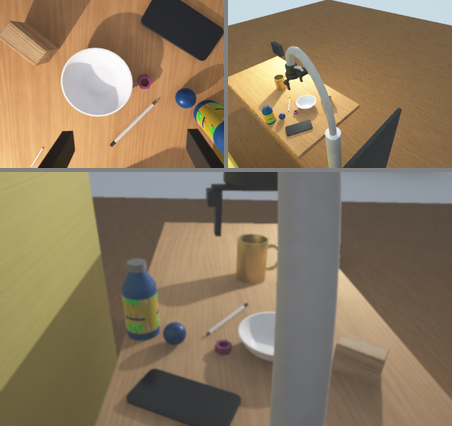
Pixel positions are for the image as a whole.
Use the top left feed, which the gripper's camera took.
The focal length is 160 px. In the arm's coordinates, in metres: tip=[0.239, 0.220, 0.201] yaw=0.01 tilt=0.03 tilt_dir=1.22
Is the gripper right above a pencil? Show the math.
Pencil: pixel (133, 123)
Going straight down, the gripper lands at: (129, 78)
Offset right in the picture ≈ 0.009 m
Offset up in the picture ≈ -0.104 m
Picture right, in the arm's axes = (cos(yaw), sin(yaw)) = (cos(0.01), sin(0.01)) = (1.000, 0.010)
Picture up, in the arm's axes = (-sin(yaw), cos(yaw)) = (-0.010, 1.000)
Move = offset right × picture right + offset up × picture up = 0.009 × (1.000, 0.010) + (-0.104) × (-0.010, 1.000) = (0.010, -0.104) m
Goal = tip + move = (0.239, 0.220) + (0.010, -0.104) = (0.249, 0.116) m
Distance to move = √(0.010² + (-0.104)²) = 0.104 m
Lined up (within 0.02 m)? 0.104 ≥ 0.02, so no
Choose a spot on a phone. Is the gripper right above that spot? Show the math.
Phone: pixel (181, 25)
Going straight down, the gripper lands at: (129, 78)
Offset right in the picture ≈ 0.099 m
Offset up in the picture ≈ 0.097 m
Picture right, in the arm's axes = (cos(yaw), sin(yaw)) = (cos(0.01), sin(0.01)) = (1.000, 0.010)
Picture up, in the arm's axes = (-sin(yaw), cos(yaw)) = (-0.010, 1.000)
Move = offset right × picture right + offset up × picture up = 0.099 × (1.000, 0.010) + 0.097 × (-0.010, 1.000) = (0.098, 0.098) m
Goal = tip + move = (0.239, 0.220) + (0.098, 0.098) = (0.337, 0.318) m
Distance to move = √(0.098² + 0.098²) = 0.139 m
Lined up (within 0.02 m)? 0.139 ≥ 0.02, so no
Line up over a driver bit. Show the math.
Driver bit: pixel (37, 157)
Going straight down, the gripper lands at: (129, 78)
Offset right in the picture ≈ -0.205 m
Offset up in the picture ≈ -0.185 m
Picture right, in the arm's axes = (cos(yaw), sin(yaw)) = (cos(0.01), sin(0.01)) = (1.000, 0.010)
Picture up, in the arm's axes = (-sin(yaw), cos(yaw)) = (-0.010, 1.000)
Move = offset right × picture right + offset up × picture up = -0.205 × (1.000, 0.010) + (-0.185) × (-0.010, 1.000) = (-0.203, -0.187) m
Goal = tip + move = (0.239, 0.220) + (-0.203, -0.187) = (0.036, 0.033) m
Distance to move = √((-0.203)² + (-0.187)²) = 0.276 m
Lined up before the move (within 0.02 m)? 0.276 ≥ 0.02, so no
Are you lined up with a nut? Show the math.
Nut: pixel (146, 85)
Going straight down, the gripper lands at: (129, 78)
Offset right in the picture ≈ 0.035 m
Offset up in the picture ≈ -0.019 m
Picture right, in the arm's axes = (cos(yaw), sin(yaw)) = (cos(0.01), sin(0.01)) = (1.000, 0.010)
Picture up, in the arm's axes = (-sin(yaw), cos(yaw)) = (-0.010, 1.000)
Move = offset right × picture right + offset up × picture up = 0.035 × (1.000, 0.010) + (-0.019) × (-0.010, 1.000) = (0.035, -0.019) m
Goal = tip + move = (0.239, 0.220) + (0.035, -0.019) = (0.274, 0.201) m
Distance to move = √(0.035² + (-0.019)²) = 0.040 m
Lined up (within 0.02 m)? 0.040 ≥ 0.02, so no
